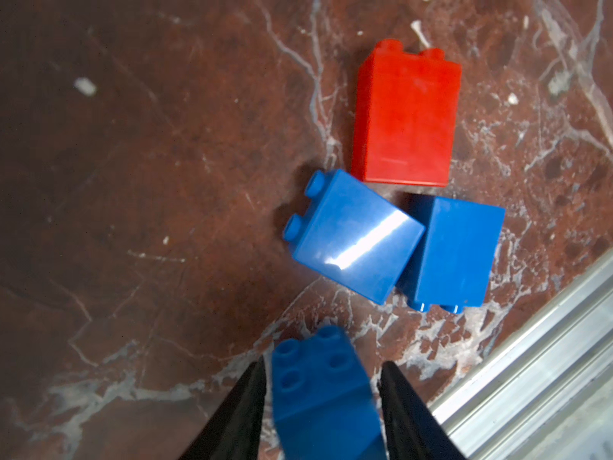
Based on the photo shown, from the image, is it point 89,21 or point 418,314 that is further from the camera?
point 418,314

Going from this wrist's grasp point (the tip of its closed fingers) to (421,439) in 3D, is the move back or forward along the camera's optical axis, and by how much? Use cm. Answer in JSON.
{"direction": "back", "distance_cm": 3.6}

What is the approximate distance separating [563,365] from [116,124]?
0.755ft

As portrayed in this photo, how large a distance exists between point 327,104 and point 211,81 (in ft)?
0.129

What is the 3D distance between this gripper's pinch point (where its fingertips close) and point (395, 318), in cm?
4.0

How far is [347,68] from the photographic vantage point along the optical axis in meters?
0.092

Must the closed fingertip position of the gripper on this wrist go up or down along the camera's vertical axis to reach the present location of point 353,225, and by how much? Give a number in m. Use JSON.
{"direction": "up", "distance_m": 0.051}

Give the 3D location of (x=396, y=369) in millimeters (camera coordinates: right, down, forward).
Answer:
(31, 44, 85)

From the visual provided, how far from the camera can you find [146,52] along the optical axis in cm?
8.3

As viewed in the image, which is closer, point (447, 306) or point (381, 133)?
point (381, 133)

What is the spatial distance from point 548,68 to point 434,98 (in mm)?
69

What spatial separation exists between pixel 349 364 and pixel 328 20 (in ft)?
0.364

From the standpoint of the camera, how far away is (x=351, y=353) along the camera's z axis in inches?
3.61

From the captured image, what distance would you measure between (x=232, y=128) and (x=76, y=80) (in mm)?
46

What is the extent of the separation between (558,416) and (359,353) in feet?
0.433

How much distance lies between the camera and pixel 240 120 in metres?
0.090

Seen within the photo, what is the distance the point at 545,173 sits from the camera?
0.112 m

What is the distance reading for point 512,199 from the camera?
0.112 m

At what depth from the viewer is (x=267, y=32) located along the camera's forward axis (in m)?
0.086

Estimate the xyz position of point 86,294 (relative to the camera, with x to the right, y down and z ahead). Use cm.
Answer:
(-7.4, 2.1, 9.2)

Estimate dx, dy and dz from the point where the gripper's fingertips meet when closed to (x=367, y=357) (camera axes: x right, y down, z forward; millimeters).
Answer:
(22, 3, 18)

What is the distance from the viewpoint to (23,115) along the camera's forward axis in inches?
3.19

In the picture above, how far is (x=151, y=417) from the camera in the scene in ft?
0.338

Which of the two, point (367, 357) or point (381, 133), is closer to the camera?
point (381, 133)

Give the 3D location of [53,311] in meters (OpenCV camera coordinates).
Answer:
(-0.084, 0.025, 0.091)
